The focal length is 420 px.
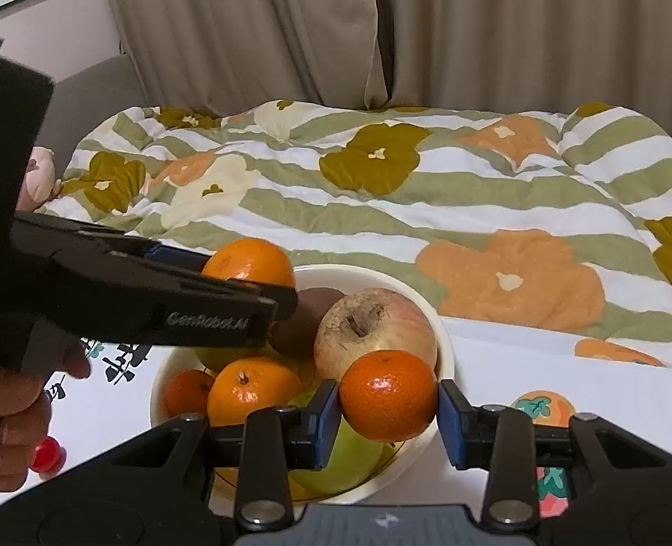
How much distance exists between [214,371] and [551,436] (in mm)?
240

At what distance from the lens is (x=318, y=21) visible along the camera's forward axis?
3.465 ft

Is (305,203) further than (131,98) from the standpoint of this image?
No

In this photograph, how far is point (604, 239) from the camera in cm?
55.6

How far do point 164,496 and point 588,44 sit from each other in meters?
1.273

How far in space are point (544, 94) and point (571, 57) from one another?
14.5cm

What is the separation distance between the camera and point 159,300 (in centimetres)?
12.2

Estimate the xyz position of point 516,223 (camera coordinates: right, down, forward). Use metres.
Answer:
(0.293, -0.083, 0.645)

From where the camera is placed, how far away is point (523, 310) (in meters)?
0.520

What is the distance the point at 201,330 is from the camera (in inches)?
5.34

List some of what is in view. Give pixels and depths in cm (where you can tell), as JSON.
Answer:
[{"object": "brown kiwi", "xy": [301, 319]}, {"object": "bowl", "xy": [443, 338], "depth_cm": 24.3}, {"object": "small mandarin", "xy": [387, 394], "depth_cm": 12.4}, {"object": "striped flowered quilt", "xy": [434, 190], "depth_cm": 74.6}, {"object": "blotchy apple", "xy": [375, 326], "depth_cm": 22.6}, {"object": "small red ball", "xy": [48, 453], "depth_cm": 25.1}]

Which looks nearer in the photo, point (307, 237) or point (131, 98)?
point (307, 237)

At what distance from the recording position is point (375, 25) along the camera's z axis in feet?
3.146

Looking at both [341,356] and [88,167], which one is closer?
[341,356]

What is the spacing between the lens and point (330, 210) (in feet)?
2.661

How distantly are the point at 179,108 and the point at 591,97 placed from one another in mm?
1429

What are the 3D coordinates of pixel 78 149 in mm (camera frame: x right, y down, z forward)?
(-870, -414, 1180)

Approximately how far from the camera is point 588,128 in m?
0.817
